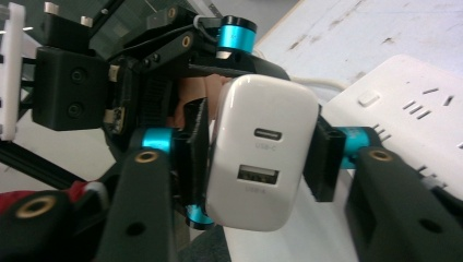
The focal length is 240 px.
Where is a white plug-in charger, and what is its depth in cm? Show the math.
Position in the image: (265, 122)
Edge pixels: (245, 228), (274, 78)
Apparent size = sqrt((274 - 245)^2 + (228 - 78)^2) = 153 px
Real size: about 6.1 cm
Distance = focal length * real size / apparent size = 240 * 6.1 / 153 = 9.6 cm
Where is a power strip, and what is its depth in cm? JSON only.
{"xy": [404, 100], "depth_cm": 16.0}
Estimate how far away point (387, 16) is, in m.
0.28
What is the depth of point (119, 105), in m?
0.15
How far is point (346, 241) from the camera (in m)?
0.16
